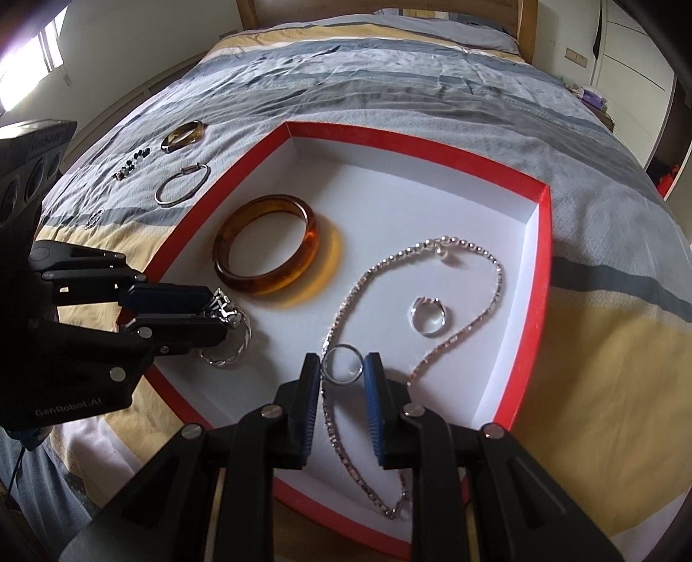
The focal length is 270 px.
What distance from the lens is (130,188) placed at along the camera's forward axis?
0.832 feet

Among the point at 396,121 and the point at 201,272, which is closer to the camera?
the point at 201,272

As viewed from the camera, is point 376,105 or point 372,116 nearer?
point 372,116

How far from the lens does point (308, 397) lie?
0.088m

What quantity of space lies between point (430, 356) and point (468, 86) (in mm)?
476

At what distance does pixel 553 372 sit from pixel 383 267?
0.116 m

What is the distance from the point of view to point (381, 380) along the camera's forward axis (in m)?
0.097

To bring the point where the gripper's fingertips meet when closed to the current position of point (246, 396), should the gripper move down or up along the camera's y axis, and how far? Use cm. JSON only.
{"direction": "down", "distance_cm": 2.0}

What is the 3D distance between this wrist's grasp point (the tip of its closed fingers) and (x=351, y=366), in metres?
0.004

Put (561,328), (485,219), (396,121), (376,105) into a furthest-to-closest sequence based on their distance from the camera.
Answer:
(376,105)
(396,121)
(485,219)
(561,328)

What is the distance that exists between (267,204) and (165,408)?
0.155 m

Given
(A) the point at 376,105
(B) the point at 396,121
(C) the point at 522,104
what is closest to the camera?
(B) the point at 396,121

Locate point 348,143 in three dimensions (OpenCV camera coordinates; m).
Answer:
(0.005, -0.112, 0.180)

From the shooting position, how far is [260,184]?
190mm

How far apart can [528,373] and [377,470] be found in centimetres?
8.0

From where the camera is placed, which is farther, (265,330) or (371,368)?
(265,330)

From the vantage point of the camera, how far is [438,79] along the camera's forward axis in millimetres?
343

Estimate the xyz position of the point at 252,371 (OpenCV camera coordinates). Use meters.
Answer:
(-0.049, 0.043, 0.134)

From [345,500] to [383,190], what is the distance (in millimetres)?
193

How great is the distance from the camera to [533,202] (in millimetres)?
133

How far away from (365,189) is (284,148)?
81mm

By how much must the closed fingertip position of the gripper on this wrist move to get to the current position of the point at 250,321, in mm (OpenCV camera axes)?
(-54, -19, 17)

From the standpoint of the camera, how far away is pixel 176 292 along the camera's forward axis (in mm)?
129

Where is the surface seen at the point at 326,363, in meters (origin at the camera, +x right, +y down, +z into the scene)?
(-0.008, 0.037, 0.132)

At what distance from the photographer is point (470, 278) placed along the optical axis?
0.142 metres

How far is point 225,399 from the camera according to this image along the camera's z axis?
0.128 metres

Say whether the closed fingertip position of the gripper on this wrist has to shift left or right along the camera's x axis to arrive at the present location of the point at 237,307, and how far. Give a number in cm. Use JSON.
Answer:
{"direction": "left", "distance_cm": 6.4}
